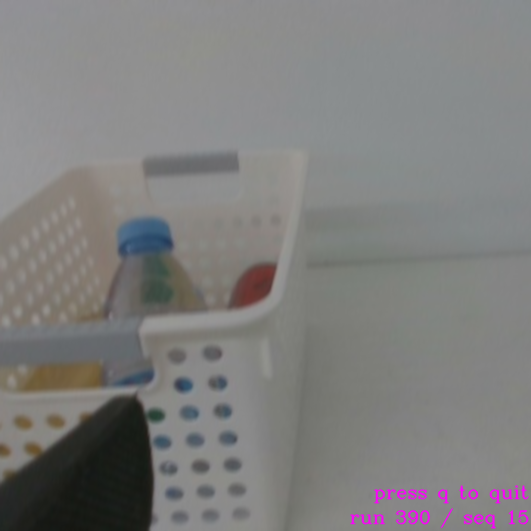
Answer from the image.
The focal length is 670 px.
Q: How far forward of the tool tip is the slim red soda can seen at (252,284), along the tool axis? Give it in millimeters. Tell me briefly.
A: 343 millimeters ahead.
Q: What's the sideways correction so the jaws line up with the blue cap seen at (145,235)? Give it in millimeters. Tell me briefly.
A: It's 116 millimeters left.
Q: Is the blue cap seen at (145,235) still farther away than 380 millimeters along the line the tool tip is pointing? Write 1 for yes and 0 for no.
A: 0
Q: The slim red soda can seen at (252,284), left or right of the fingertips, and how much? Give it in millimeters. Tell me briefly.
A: Just about 62 millimeters left.
